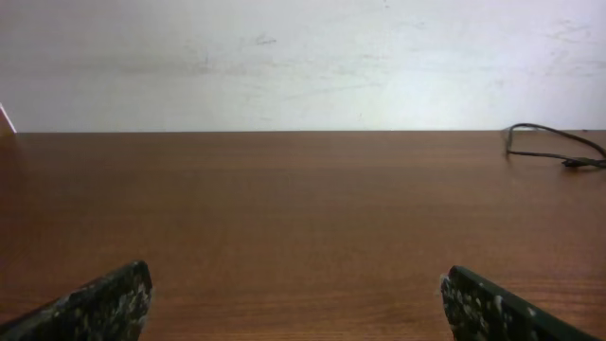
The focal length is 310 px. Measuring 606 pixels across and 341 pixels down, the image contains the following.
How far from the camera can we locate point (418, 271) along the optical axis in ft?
1.034

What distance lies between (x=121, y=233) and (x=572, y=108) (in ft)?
2.728

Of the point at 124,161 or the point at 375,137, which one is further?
the point at 375,137

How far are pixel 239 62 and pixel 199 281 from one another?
0.405 metres

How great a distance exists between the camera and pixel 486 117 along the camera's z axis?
0.628m

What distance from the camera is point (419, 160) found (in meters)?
0.524

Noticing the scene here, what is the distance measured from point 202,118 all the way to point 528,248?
56.5 cm

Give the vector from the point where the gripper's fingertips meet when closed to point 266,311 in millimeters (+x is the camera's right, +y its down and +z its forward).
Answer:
(-32, 92, 179)

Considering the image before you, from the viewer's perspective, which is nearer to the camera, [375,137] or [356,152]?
[356,152]

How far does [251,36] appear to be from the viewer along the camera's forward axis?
0.542 m

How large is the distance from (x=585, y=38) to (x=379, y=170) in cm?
46.4

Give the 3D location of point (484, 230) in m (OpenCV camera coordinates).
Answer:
(0.219, 0.072, 0.370)

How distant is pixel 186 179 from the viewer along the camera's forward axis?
0.467 meters

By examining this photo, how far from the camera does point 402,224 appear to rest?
0.378m

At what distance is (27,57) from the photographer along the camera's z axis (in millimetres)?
549

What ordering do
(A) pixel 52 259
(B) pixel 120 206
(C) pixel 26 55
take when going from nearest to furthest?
1. (A) pixel 52 259
2. (B) pixel 120 206
3. (C) pixel 26 55

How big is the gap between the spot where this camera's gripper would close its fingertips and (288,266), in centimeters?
23.4

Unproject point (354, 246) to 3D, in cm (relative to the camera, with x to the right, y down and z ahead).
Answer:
(5.7, 8.5, 34.6)

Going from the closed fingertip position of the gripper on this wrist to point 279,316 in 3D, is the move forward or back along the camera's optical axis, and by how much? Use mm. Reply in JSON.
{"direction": "forward", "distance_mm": 174}

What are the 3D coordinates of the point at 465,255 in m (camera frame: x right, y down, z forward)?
(0.177, 0.092, 0.334)

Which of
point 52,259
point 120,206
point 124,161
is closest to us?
point 52,259

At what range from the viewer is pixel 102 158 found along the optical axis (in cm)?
52.3

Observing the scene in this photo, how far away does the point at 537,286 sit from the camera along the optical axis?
0.979ft

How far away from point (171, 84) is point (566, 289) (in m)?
0.644

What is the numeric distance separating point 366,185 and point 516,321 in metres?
0.393

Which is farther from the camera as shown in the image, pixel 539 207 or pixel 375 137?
pixel 375 137

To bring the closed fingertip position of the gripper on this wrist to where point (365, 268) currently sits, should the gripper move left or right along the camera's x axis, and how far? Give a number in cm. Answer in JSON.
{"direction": "right", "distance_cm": 6.5}
